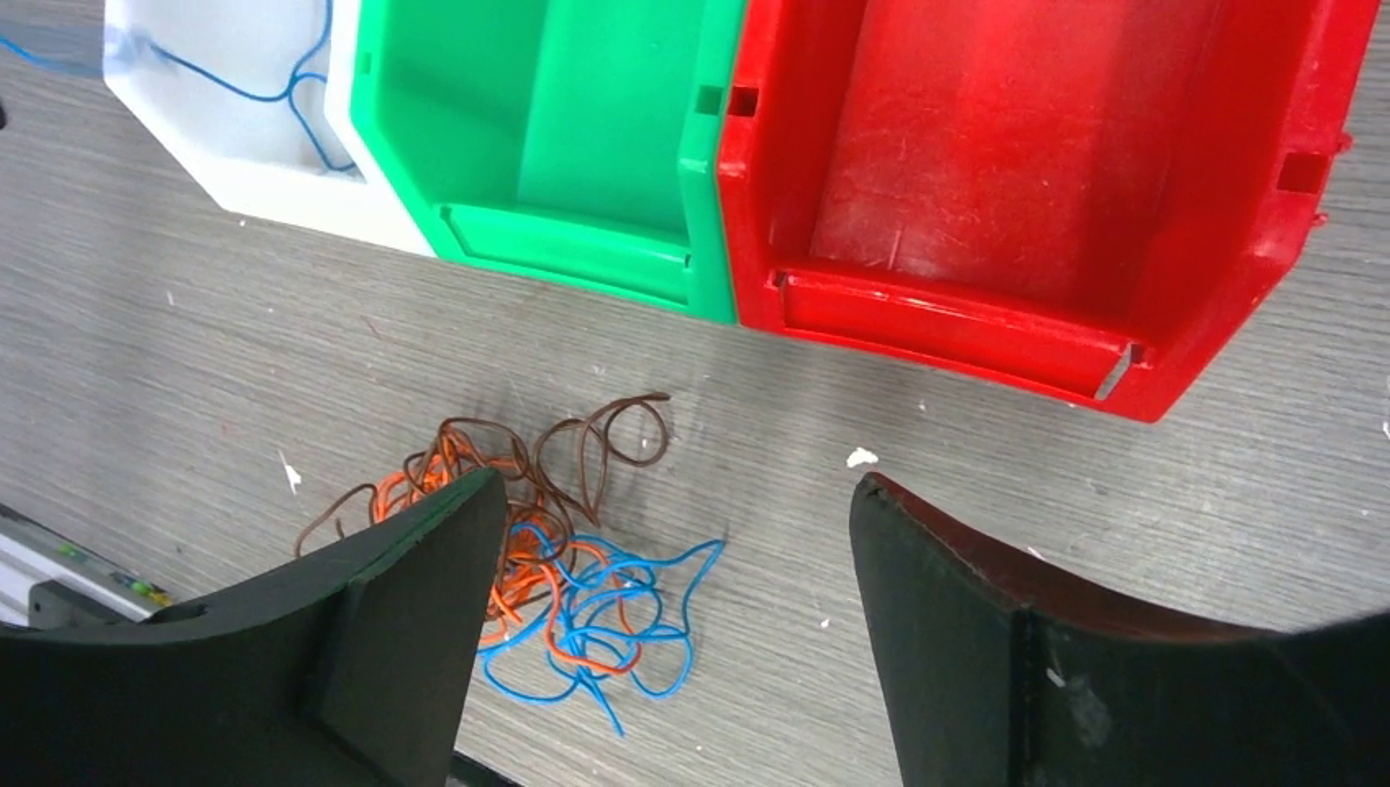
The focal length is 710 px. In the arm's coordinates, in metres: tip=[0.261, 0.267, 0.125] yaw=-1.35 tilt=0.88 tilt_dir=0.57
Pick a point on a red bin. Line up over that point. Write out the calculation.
Red bin: at (1025, 172)
Going straight down, the gripper lands at: (799, 433)
Error right in the picture ~ 0.072 m
Error up in the picture ~ 0.083 m
Picture right, in the arm's axes = (cos(yaw), sin(yaw)) = (cos(-1.35), sin(-1.35)) = (0.219, -0.976)
Picture up, in the arm's axes = (-sin(yaw), cos(yaw)) = (0.976, 0.219)
Move = error right * picture right + error up * picture up = 0.072 * (0.219, -0.976) + 0.083 * (0.976, 0.219) = (0.097, -0.052) m
New position = tip + move = (0.261, 0.267) + (0.097, -0.052) = (0.358, 0.215) m
Length of the move = sqrt(0.097**2 + (-0.052)**2) = 0.110 m
Lined up already (within 0.02 m)? 0.110 >= 0.02, so no
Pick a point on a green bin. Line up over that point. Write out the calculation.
Green bin: at (538, 105)
Going straight down, the gripper lands at: (799, 433)
Error right in the picture ~ -0.101 m
Error up in the picture ~ 0.126 m
Picture right, in the arm's axes = (cos(yaw), sin(yaw)) = (cos(-1.35), sin(-1.35)) = (0.219, -0.976)
Picture up, in the arm's axes = (-sin(yaw), cos(yaw)) = (0.976, 0.219)
Move = error right * picture right + error up * picture up = -0.101 * (0.219, -0.976) + 0.126 * (0.976, 0.219) = (0.101, 0.126) m
New position = tip + move = (0.261, 0.267) + (0.101, 0.126) = (0.362, 0.393) m
Length of the move = sqrt(0.101**2 + 0.126**2) = 0.161 m
Lined up already (within 0.02 m)? 0.161 >= 0.02, so no
